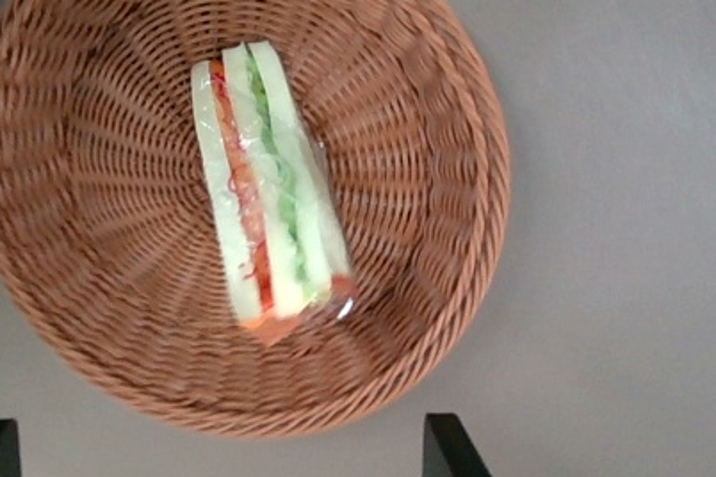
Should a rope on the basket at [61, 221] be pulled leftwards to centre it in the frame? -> no
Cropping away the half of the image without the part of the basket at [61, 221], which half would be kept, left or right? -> left
